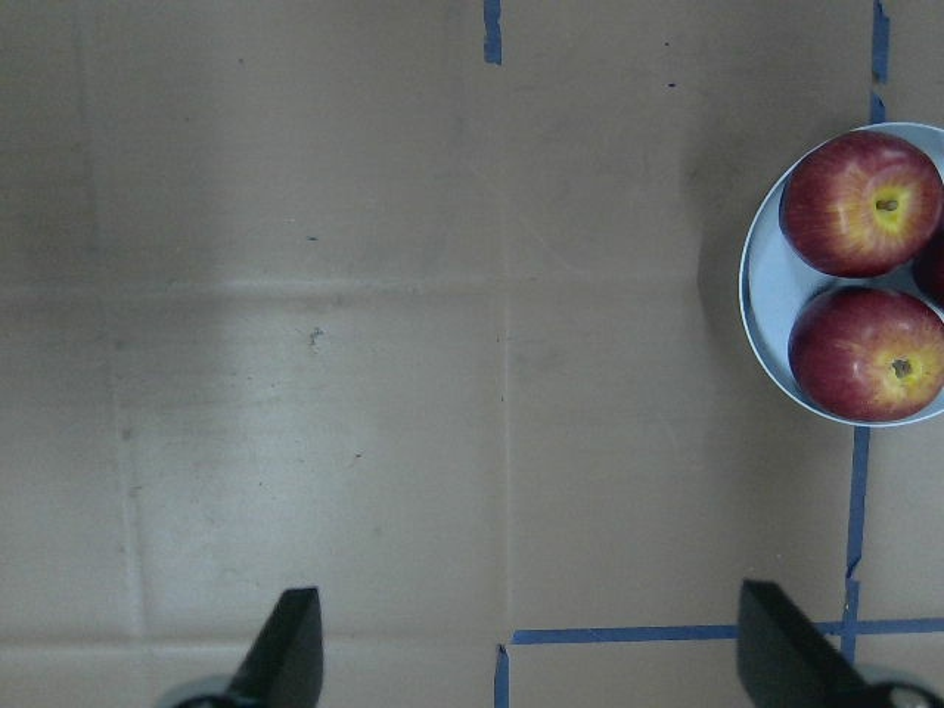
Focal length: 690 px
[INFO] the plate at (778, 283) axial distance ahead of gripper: 0.278 meters.
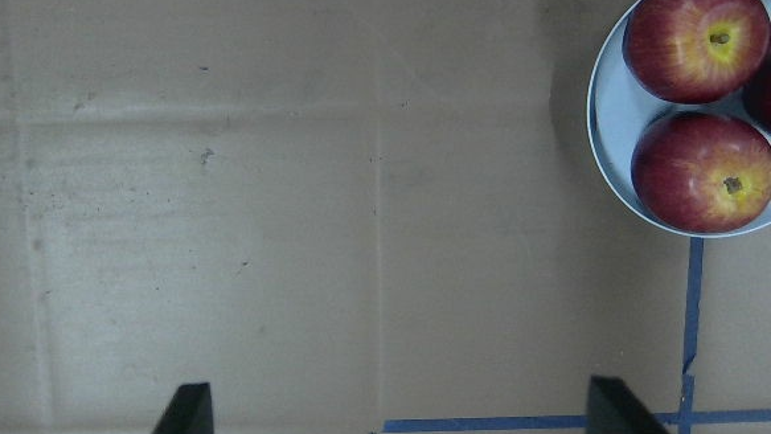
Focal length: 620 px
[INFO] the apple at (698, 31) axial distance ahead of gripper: 0.214 meters.
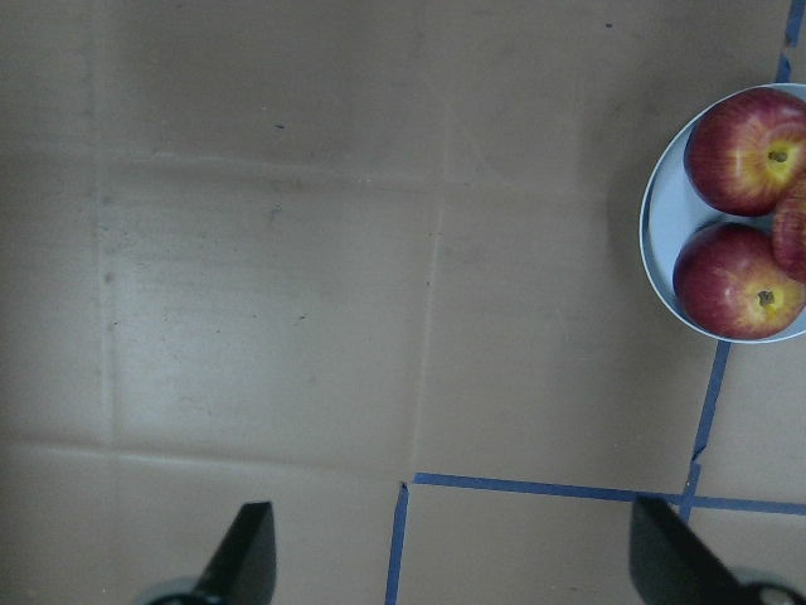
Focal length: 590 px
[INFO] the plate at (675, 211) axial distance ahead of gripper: 0.279 meters.
